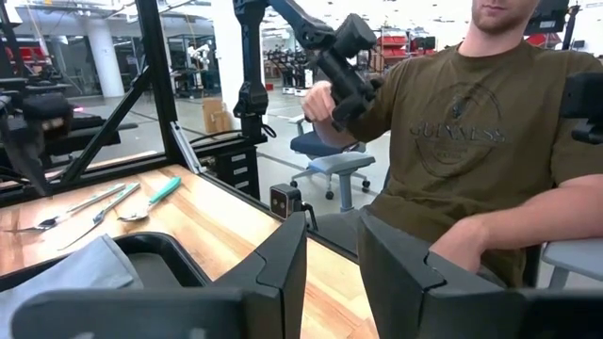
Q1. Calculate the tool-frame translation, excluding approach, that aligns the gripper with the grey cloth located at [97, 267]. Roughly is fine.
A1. Shift 24 cm left and 16 cm down.

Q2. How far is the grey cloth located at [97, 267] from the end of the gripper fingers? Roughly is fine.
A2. That's about 35 cm.

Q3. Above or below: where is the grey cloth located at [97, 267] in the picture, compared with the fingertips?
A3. In the picture, the grey cloth located at [97, 267] is below the fingertips.

